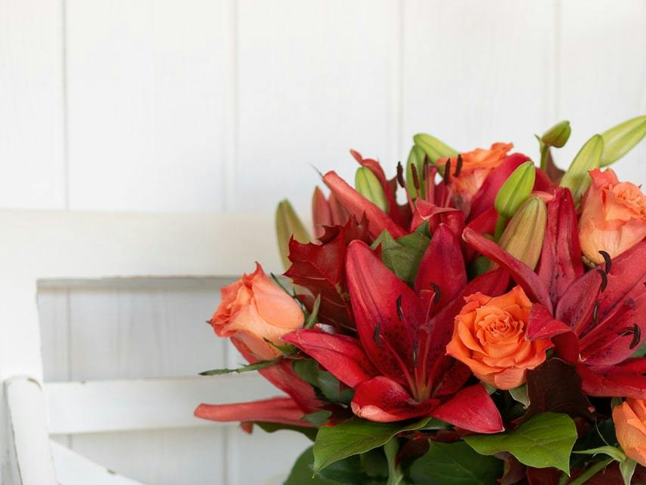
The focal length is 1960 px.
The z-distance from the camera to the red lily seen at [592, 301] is 1.26 metres.
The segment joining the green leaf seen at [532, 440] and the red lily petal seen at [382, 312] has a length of 0.13 metres.
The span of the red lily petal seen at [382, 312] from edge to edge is 0.04 metres.
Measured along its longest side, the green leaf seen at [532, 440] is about 0.07 metres.
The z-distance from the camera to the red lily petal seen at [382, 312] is 1.27 metres.
